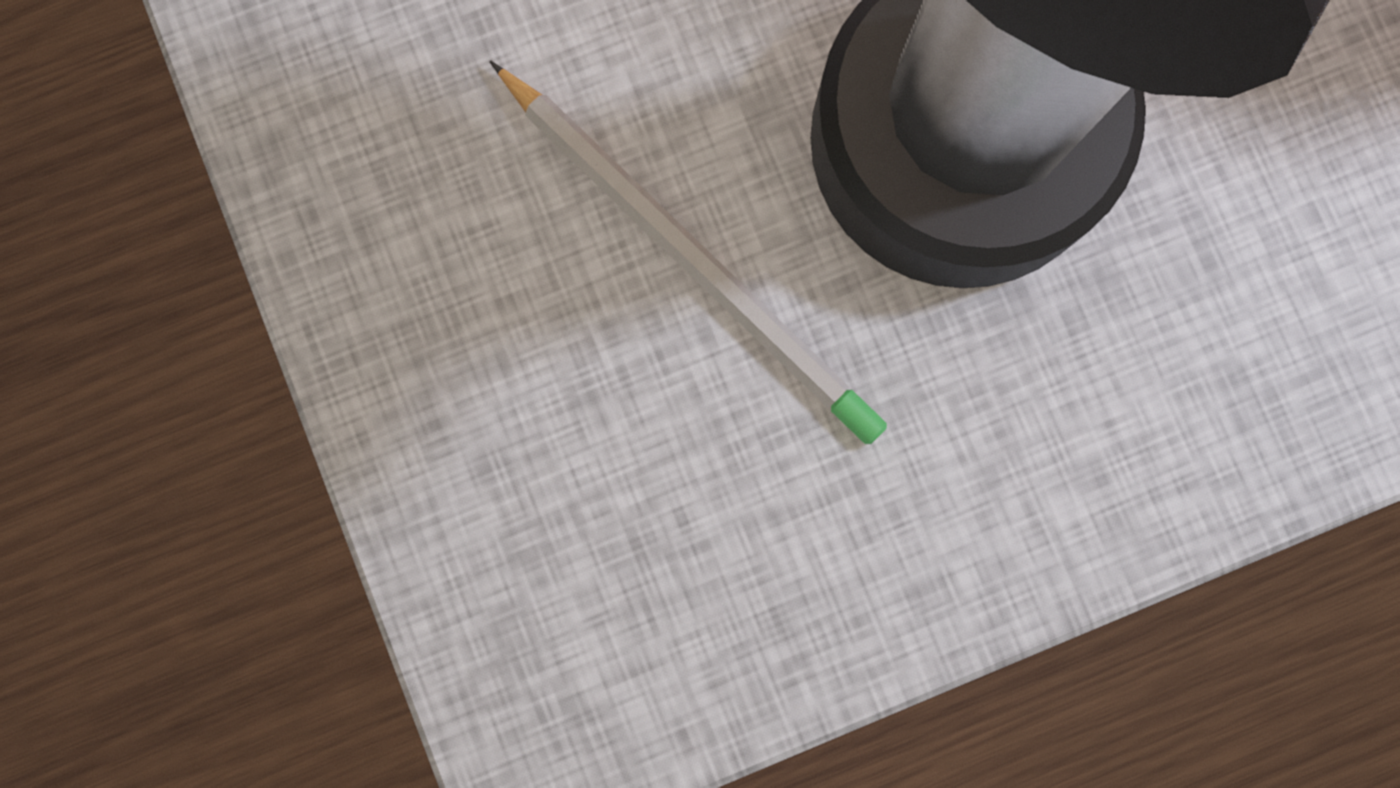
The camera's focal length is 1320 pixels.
Is point column 1056, row 131 further away from the camera than point column 550, row 112? (Y/N)

N

Estimate how far from the lens point column 998, row 41 is. I need it in m. No need to be exact. Use a full sentence.

Looking through the camera, point column 998, row 41 is about 0.24 metres away.

Judging from the image, how far is point column 998, row 41 from point column 754, row 572 (m)? No need to be exact. Use a full sentence.

The straight-line distance between point column 998, row 41 and point column 754, row 572 is 0.16 metres.

Of the two, point column 754, row 572 and point column 1012, row 14, which one is farther back? Use a full sentence.

Comparing how far point column 754, row 572 and point column 1012, row 14 are from the camera, the farther is point column 754, row 572.

Please compute the straight-line distance between point column 847, row 180 and point column 1012, row 14. I need it in m. No need to be exact. Use a full sentence.

From point column 847, row 180 to point column 1012, row 14 it is 0.12 metres.

How far from the camera would you say point column 847, row 180 is (m)? No need to be exact. Use a full sentence.

The estimated depth of point column 847, row 180 from the camera is 0.33 metres.

Give the depth of point column 921, row 245 relative to the camera. I need it in m. No need to be exact. Use a full sentence.

The range from the camera to point column 921, row 245 is 0.32 metres.

How far is point column 550, row 112 to point column 921, row 245 (m)? No need to be exact. Use a full sentence.

The actual distance between point column 550, row 112 and point column 921, row 245 is close to 0.11 metres.

